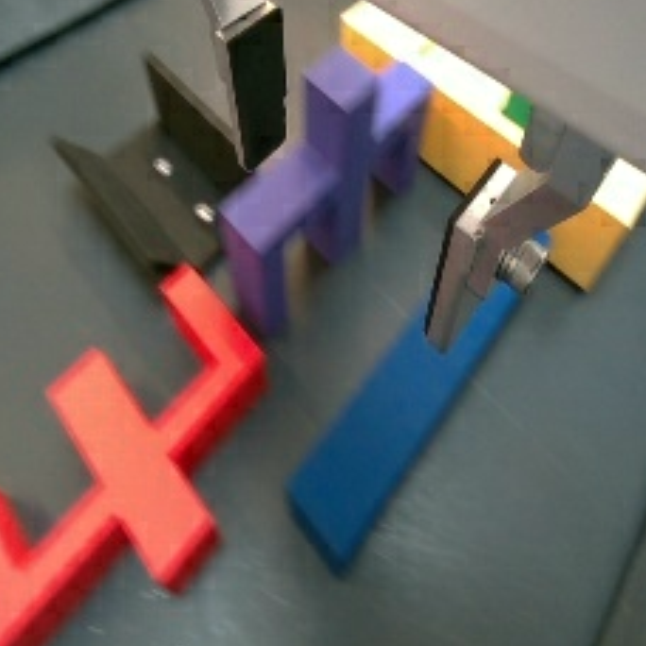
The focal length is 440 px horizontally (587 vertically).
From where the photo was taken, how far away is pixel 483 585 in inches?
8.98

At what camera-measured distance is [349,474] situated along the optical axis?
21.3 centimetres

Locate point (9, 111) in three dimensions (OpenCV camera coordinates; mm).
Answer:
(-266, -135, 369)

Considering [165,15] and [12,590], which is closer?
[12,590]

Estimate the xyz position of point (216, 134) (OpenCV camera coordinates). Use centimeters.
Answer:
(-7.2, -9.6, 29.8)

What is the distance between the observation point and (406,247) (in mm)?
318

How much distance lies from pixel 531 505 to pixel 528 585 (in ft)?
0.105

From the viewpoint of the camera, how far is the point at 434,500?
246 millimetres

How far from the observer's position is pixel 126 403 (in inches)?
9.13

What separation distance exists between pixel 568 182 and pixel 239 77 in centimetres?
10.5

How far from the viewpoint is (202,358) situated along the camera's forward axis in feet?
0.897

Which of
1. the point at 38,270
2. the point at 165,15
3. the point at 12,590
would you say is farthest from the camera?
the point at 165,15

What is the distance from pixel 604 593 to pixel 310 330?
0.637ft

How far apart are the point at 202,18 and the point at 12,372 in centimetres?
30.7

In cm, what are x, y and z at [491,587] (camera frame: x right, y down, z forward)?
(8.7, 10.3, 22.8)

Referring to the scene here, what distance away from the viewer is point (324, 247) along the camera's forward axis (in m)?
0.308

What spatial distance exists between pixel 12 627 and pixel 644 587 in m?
0.291

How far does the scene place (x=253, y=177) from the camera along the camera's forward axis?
30.1 centimetres

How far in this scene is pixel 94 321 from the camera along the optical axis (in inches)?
11.29

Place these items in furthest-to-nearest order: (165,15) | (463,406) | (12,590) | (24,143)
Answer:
(165,15) > (24,143) > (463,406) > (12,590)

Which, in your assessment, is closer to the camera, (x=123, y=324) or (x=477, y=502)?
(x=477, y=502)

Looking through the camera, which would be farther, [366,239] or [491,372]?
[366,239]

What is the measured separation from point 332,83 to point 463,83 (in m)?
0.134
